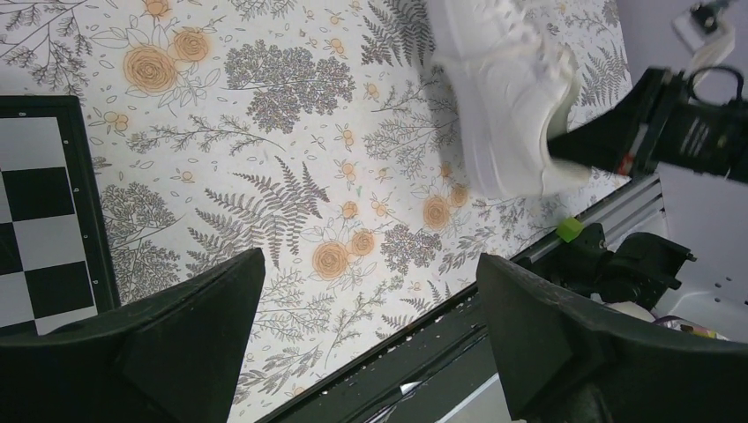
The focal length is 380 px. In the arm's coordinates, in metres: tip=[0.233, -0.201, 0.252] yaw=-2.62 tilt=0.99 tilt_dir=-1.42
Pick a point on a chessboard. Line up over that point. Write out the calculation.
Chessboard: at (58, 288)
Spot straight below the gripper: (249, 238)
Offset right in the picture ~ -0.139 m
Offset up in the picture ~ -0.034 m
Picture right, in the arm's axes = (cos(yaw), sin(yaw)) = (cos(-2.62), sin(-2.62)) = (-0.867, -0.498)
Picture up, in the arm's axes = (-sin(yaw), cos(yaw)) = (0.498, -0.867)
Move = offset right * picture right + offset up * picture up = -0.139 * (-0.867, -0.498) + (-0.034) * (0.498, -0.867) = (0.104, 0.099) m
Target = tip + move = (0.233, -0.201) + (0.104, 0.099) = (0.337, -0.102) m
Length of the move = sqrt(0.104**2 + 0.099**2) = 0.144 m
Lined up before the move (within 0.02 m)? 0.144 >= 0.02, so no
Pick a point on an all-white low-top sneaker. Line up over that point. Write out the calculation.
All-white low-top sneaker: at (510, 70)
Spot straight below the gripper: (249, 238)
Offset right in the picture ~ 0.220 m
Offset up in the picture ~ 0.164 m
Picture right, in the arm's axes = (cos(yaw), sin(yaw)) = (cos(-2.62), sin(-2.62)) = (-0.867, -0.498)
Picture up, in the arm's axes = (-sin(yaw), cos(yaw)) = (0.498, -0.867)
Move = offset right * picture right + offset up * picture up = 0.220 * (-0.867, -0.498) + 0.164 * (0.498, -0.867) = (-0.109, -0.252) m
Target = tip + move = (0.233, -0.201) + (-0.109, -0.252) = (0.124, -0.453) m
Length of the move = sqrt((-0.109)**2 + (-0.252)**2) = 0.275 m
Lined up before the move (within 0.02 m)? 0.275 >= 0.02, so no
